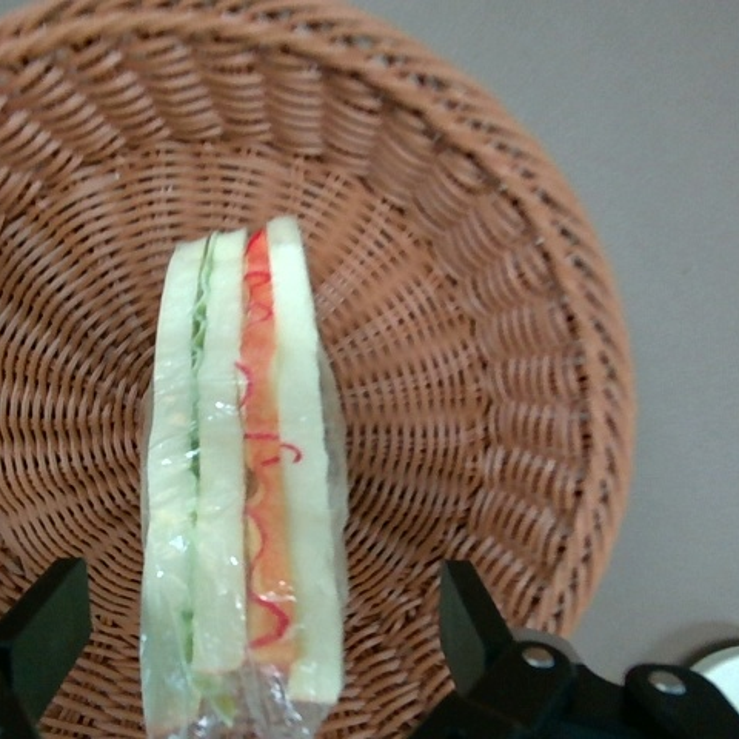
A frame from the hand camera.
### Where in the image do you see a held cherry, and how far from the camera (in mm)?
No held cherry in this image

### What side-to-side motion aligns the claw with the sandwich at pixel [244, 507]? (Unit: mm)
left: 5

